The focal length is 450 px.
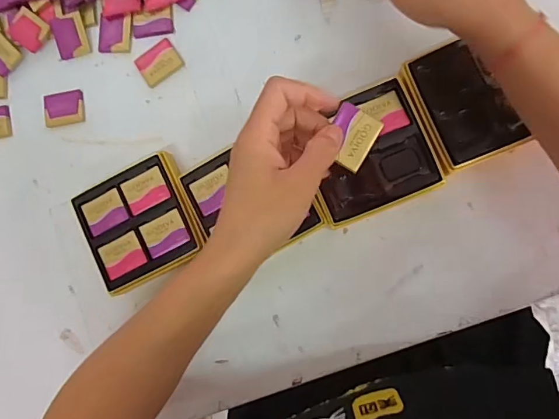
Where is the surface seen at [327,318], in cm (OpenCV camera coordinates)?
(4.1, 9.4, 39.3)

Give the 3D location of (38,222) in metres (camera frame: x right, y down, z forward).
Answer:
(-0.238, 0.013, 0.447)

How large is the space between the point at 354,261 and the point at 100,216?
0.748 feet

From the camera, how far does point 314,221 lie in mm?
369

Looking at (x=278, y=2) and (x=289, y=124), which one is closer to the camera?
(x=289, y=124)

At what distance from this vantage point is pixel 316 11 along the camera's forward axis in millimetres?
409

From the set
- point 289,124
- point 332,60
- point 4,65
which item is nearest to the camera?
point 289,124

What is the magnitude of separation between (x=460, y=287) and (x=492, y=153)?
0.112 metres

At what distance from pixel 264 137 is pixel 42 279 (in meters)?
0.299

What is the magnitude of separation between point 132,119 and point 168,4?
11.4 cm

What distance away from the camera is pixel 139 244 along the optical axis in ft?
1.303

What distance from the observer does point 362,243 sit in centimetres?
38.9

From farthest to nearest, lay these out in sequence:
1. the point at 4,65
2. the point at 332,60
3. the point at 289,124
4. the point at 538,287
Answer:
the point at 4,65 → the point at 332,60 → the point at 538,287 → the point at 289,124

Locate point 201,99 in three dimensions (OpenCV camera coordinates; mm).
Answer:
(-73, -103, 424)

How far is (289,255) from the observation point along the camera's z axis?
0.399m

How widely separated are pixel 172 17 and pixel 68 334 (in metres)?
0.318

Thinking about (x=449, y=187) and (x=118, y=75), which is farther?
(x=118, y=75)

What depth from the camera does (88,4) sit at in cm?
44.0

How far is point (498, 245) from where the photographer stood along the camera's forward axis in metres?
0.371

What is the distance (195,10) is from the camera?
430mm

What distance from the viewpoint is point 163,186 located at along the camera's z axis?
398 mm

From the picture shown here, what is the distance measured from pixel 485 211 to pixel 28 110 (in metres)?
0.441

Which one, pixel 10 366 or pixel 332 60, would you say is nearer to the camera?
pixel 332 60
